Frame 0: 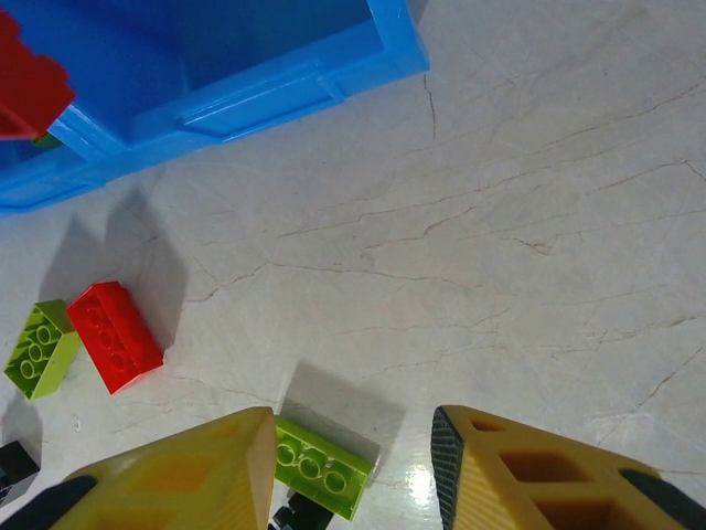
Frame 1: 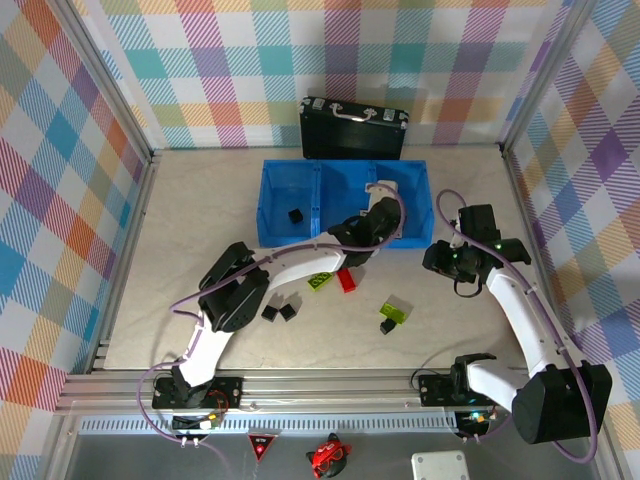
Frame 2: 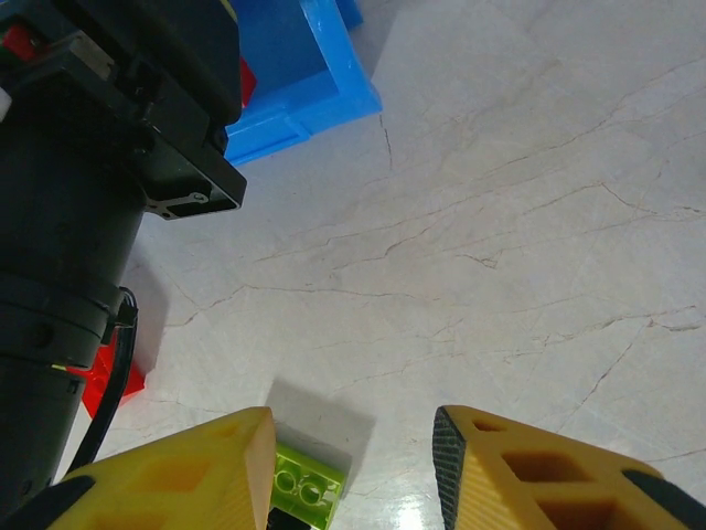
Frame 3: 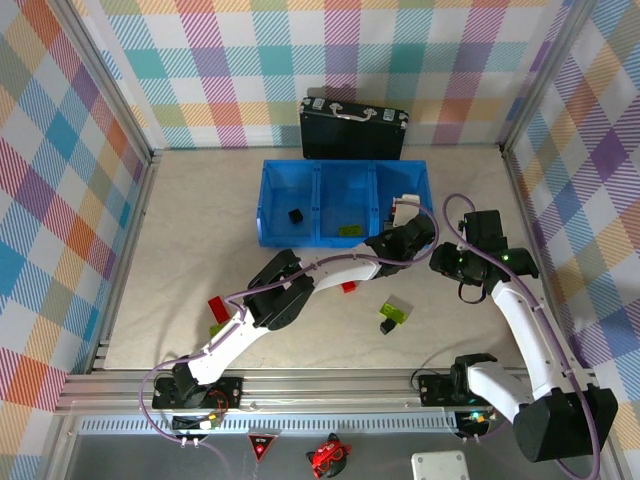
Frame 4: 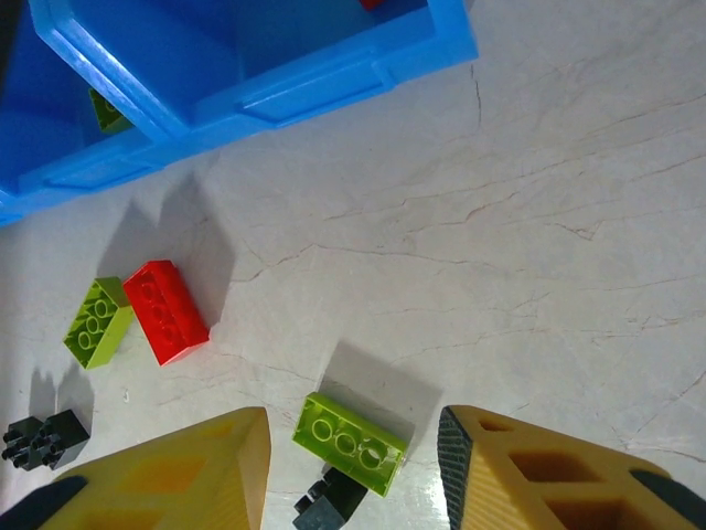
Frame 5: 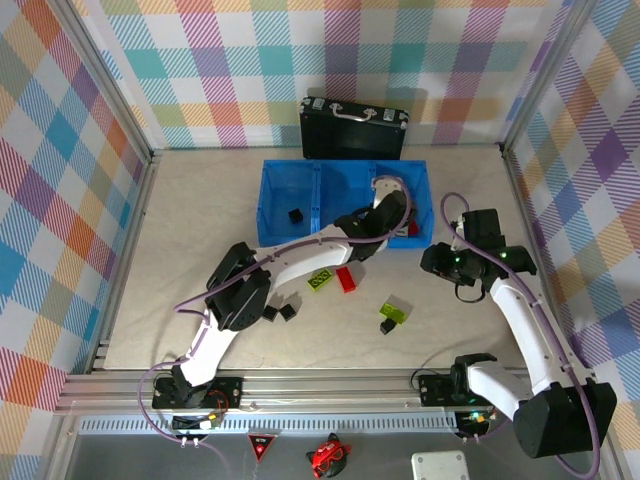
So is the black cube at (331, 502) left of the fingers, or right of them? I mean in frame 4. To center on the black cube at (331, 502), the arm must translate left.
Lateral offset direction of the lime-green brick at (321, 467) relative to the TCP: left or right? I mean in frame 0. To reach the lime-green brick at (321, 467), the hand has to go left.
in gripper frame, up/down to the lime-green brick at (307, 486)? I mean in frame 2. In the wrist view, the vertical jog that puts the tool tip in line with the lime-green brick at (307, 486) is 149 mm down.
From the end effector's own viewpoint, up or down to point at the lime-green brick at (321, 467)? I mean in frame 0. In the camera picture, the vertical way to aim at the lime-green brick at (321, 467) is down.
